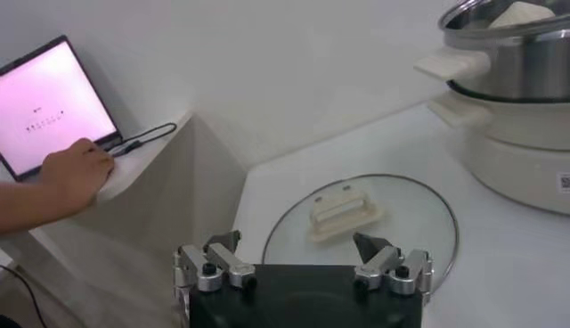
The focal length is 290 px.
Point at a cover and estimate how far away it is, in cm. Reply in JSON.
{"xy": [361, 223], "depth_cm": 39.9}
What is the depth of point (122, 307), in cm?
104.1
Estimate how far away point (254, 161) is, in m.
0.767
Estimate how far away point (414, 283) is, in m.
0.144
